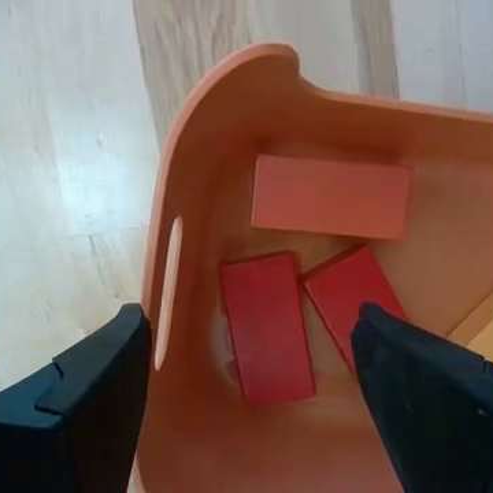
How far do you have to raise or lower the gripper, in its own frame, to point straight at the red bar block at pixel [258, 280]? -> 0.8 in down.
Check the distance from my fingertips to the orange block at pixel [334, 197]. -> 3.5 in.
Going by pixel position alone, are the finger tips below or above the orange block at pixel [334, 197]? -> Below.
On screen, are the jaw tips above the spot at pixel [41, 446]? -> Yes.
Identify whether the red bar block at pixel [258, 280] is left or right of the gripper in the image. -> Right.
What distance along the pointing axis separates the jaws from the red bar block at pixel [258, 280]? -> 2.9 in.
